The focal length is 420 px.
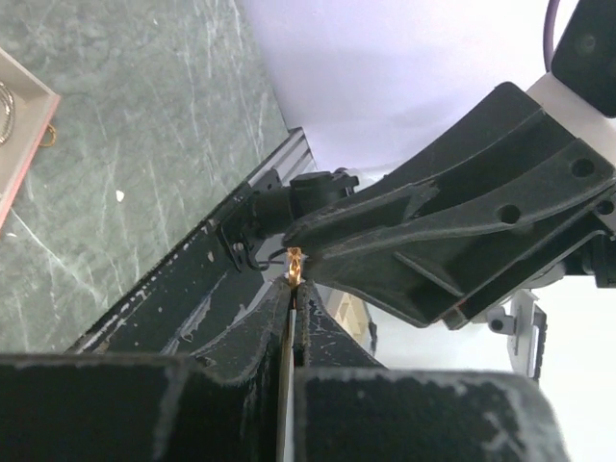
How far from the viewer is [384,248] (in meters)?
0.159

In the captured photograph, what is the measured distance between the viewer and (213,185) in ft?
1.667

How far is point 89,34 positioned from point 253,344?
395 millimetres

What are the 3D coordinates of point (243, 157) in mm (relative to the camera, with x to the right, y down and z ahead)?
(-92, -104, 590)

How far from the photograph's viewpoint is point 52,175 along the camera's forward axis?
316mm

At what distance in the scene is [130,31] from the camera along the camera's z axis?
0.420 m

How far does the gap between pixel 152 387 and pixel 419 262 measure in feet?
0.482

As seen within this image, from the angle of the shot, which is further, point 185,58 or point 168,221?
point 185,58

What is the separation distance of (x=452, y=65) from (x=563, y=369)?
0.925 m

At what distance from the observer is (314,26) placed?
716 mm

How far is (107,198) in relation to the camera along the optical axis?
360 millimetres

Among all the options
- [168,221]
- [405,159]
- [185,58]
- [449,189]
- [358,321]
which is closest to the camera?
[449,189]

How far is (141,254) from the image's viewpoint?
1.265 feet

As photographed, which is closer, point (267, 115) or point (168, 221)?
point (168, 221)

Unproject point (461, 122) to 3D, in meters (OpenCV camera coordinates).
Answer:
(0.067, -0.047, 0.181)

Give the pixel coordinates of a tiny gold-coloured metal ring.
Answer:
(295, 262)

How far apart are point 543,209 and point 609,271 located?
0.104 m

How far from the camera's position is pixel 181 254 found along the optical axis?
1.421ft
